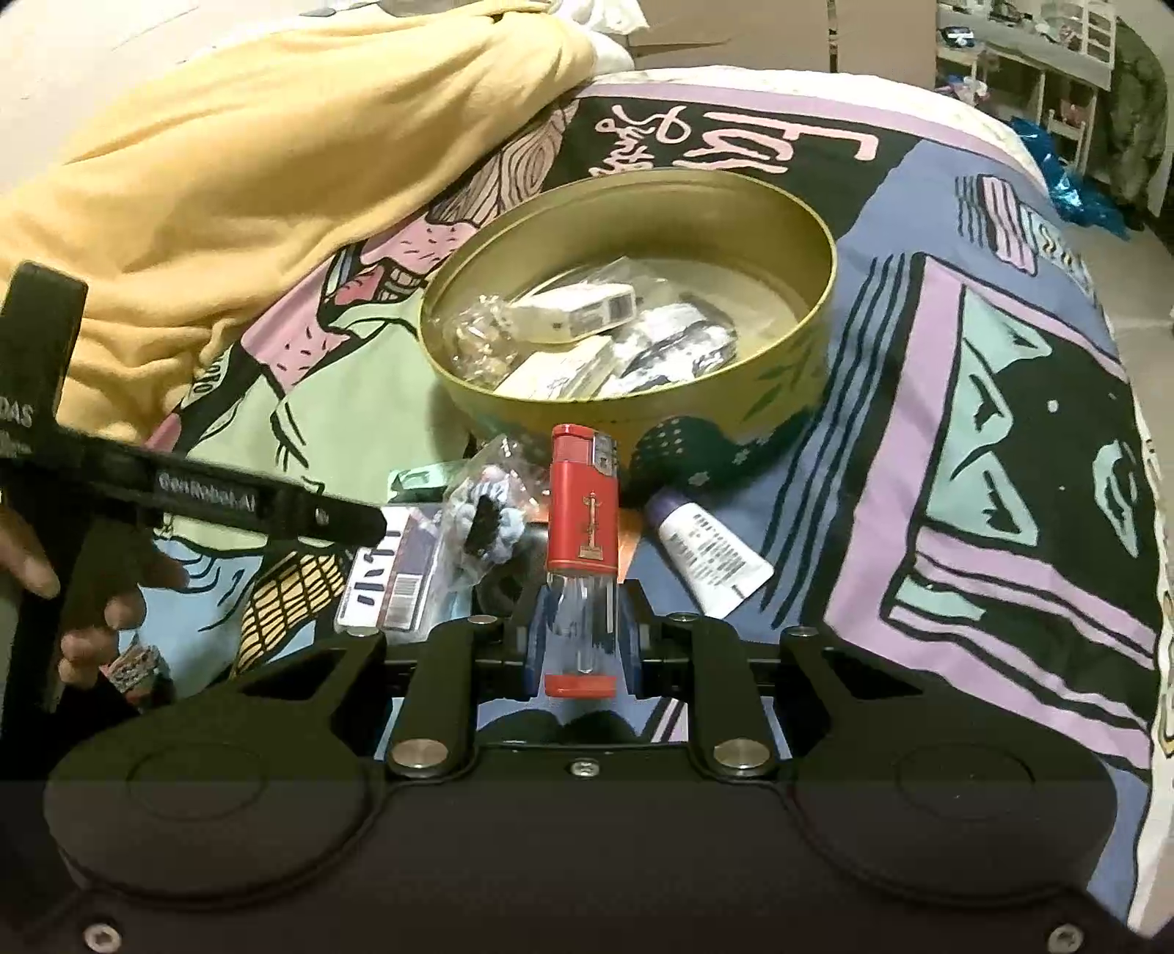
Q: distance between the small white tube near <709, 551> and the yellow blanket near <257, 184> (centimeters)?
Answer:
55.9 cm.
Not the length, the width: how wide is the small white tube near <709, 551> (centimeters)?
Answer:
3.3 cm.
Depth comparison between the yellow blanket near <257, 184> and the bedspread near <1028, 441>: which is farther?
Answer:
The yellow blanket.
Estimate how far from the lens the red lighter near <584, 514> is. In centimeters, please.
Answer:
14.0 cm.
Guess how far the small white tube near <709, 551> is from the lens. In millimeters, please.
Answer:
255 mm.
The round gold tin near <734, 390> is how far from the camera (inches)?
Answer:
9.8 in.
